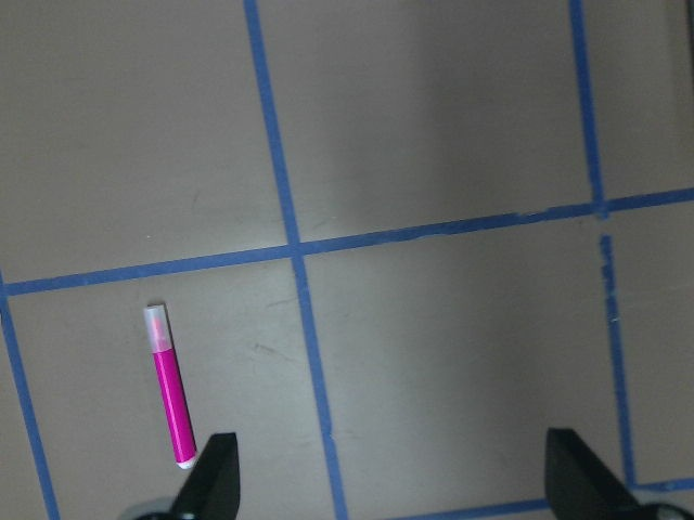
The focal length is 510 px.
Which is the more distant of the point at [420, 122] and the point at [578, 473]?
(A) the point at [578, 473] (B) the point at [420, 122]
Answer: B
depth from camera for the point at [245, 369]
(A) 6.5 centimeters (B) 12.1 centimeters (C) 42.2 centimeters (D) 22.6 centimeters
Answer: C
Say the depth of the point at [52, 164].
(A) 39.5 centimeters (B) 69.4 centimeters
Answer: A
Give an estimate of the distance between the point at [485, 284] and the point at [52, 164].
(A) 61.2 centimeters (B) 106.0 centimeters (C) 183.4 centimeters (D) 35.4 centimeters
Answer: D
Need depth of the point at [439, 219] from the camera.
(A) 39.8 centimeters (B) 27.1 centimeters
Answer: A
How far away does the point at [449, 88] sit from the point where this was shot?
(A) 18.0 centimeters (B) 37.9 centimeters
Answer: B
